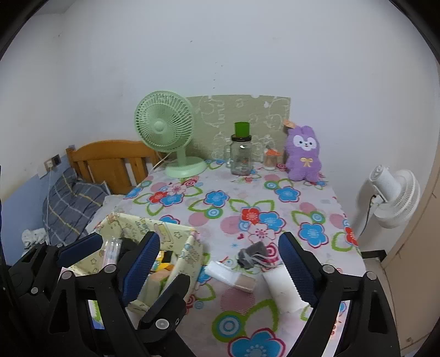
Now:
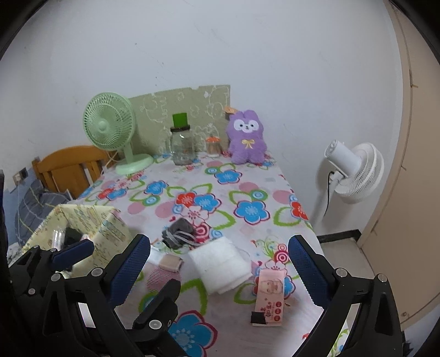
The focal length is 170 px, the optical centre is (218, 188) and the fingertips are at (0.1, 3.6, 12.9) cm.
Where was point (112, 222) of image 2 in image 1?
[192, 245]
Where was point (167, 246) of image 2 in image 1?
[241, 266]
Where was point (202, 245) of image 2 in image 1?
[276, 268]
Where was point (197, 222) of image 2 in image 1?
[266, 242]
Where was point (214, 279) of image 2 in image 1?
[288, 300]
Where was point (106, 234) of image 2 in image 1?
[188, 259]
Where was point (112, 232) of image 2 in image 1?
[191, 255]
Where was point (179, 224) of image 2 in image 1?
[258, 247]
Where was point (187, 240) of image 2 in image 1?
[261, 262]
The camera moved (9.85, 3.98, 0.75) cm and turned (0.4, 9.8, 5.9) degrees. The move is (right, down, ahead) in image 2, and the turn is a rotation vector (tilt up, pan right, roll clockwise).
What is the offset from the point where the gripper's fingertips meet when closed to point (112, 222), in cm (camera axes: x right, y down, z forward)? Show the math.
Same point in image 1: (192, 245)
Lens distortion: too large to triangulate
Depth ≈ 22.7 cm
Right of the camera ≈ -16.9 cm
Down from the camera ≈ 5.5 cm
From the fingertips = (right, down, depth) − fingertips = (-16.9, 5.5, 22.7) − (0.1, 3.6, 12.9) = (-17.0, 1.9, 9.8) cm
Between the fingers? no
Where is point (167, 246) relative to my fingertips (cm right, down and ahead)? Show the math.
Same point in image 1: (241, 266)
Lens distortion: too large to triangulate
Depth ≈ 28.6 cm
Right of the camera ≈ -9.2 cm
Down from the camera ≈ 10.6 cm
From the fingertips = (right, down, depth) − fingertips = (-9.2, 10.6, 28.6) − (0.1, 3.6, 12.9) = (-9.3, 7.0, 15.7) cm
Between the fingers? no
